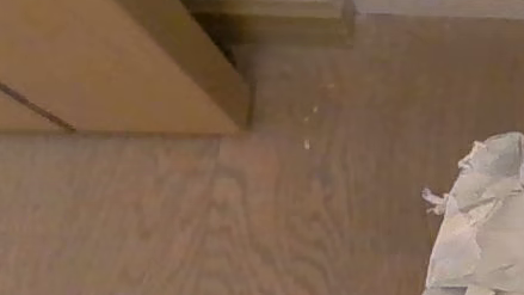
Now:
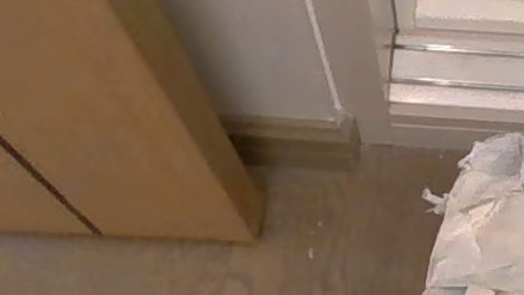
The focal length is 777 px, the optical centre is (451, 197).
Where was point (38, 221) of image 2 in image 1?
[2, 121]
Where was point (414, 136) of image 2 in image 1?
[417, 4]
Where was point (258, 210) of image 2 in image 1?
[244, 97]
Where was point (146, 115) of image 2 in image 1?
[89, 14]
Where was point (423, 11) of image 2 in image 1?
out of view
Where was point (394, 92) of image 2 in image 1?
out of view
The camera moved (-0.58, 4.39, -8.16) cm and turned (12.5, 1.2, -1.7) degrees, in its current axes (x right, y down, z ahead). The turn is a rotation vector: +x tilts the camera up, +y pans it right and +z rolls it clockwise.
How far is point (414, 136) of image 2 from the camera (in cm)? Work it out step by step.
Same point in image 1: (417, 4)
Lens distortion: small
With the camera's turn undone = (417, 4) rotated by (-12.5, -1.2, 1.7) degrees = (405, 176)
Disparity in y = 176 - 136 = 40 px
Pixels from centre = 176 - 197 = -21 px
Depth = (focal length * move down - pixels from centre * move ahead) / disparity = (777 * 4.39 - (-21) * (-8.16)) / 40 = (3411.03 - 171.36) / 40 = 3239.67 / 40 = 81.0 cm
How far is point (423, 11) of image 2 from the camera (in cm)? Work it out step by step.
Same point in image 1: out of view, so can't triangulate
Estimated depth: about 79.7 cm
